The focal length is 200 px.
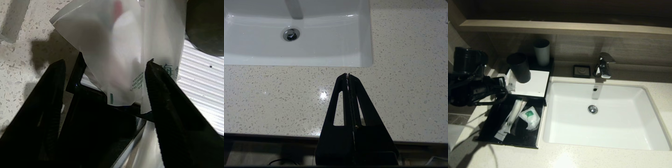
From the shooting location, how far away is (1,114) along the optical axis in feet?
0.712

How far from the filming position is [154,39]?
156 mm

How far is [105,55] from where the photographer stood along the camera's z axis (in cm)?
15.3

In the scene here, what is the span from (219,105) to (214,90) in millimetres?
12

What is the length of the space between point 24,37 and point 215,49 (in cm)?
19.4

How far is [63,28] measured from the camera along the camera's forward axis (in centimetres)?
14.9

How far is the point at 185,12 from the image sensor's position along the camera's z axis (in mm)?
161

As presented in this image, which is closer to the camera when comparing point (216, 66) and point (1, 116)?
point (216, 66)

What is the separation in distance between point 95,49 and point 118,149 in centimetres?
11.0

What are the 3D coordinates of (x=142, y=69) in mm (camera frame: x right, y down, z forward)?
(22, -12, 157)

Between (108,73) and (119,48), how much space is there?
0.021m

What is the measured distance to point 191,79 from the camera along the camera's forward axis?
16.9cm

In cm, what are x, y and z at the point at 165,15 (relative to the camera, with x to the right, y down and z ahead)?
(4.1, -5.3, 15.8)

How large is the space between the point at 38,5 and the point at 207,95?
0.665ft

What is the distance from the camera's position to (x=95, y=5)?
151mm

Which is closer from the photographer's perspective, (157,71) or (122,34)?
(157,71)

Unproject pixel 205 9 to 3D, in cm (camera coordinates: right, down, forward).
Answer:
(6.1, -4.9, 13.7)

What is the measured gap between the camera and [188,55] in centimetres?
17.0

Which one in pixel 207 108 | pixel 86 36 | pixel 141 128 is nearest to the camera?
pixel 86 36

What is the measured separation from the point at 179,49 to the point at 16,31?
0.570 feet

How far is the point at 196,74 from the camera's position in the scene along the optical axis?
17.0 centimetres

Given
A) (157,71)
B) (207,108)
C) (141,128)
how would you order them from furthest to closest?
(141,128) > (207,108) > (157,71)

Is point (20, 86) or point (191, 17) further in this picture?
point (20, 86)
